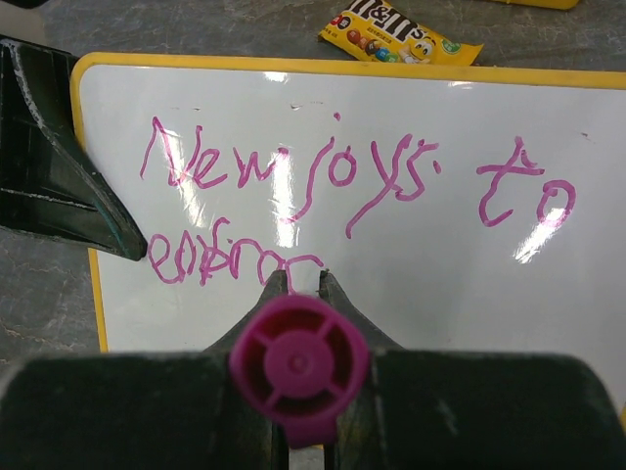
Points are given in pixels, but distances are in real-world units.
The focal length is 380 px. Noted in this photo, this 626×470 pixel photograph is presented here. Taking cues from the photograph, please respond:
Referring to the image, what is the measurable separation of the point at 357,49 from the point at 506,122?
21.5 cm

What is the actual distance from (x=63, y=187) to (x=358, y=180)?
0.167m

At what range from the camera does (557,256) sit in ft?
0.495

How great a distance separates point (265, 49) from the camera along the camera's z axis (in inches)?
14.48

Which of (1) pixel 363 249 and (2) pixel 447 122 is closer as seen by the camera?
(2) pixel 447 122

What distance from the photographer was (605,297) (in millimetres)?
148

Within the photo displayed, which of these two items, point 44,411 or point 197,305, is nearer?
point 44,411

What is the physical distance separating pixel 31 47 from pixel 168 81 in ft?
0.234

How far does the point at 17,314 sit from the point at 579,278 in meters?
0.416

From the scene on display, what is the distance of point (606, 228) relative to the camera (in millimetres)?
142

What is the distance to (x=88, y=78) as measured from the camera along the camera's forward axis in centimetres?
20.3

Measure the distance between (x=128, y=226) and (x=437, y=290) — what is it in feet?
0.556

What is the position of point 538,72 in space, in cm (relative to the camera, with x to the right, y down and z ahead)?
(8.7, -6.2, 14.5)

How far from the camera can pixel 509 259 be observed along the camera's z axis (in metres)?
0.158

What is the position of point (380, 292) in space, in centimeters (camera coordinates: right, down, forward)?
(3.3, 2.7, 18.4)

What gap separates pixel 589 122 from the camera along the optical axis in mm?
140

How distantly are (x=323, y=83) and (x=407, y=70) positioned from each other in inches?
1.41

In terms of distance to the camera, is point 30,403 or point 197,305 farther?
point 197,305

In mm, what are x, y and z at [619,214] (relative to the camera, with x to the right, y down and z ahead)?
(114, -8, 140)

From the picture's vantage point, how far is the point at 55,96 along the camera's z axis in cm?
20.4

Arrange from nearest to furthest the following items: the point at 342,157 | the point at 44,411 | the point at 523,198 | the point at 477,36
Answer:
the point at 44,411, the point at 523,198, the point at 342,157, the point at 477,36

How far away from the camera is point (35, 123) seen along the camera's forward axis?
7.91 inches

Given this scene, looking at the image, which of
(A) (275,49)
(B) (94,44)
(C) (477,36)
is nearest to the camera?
(C) (477,36)
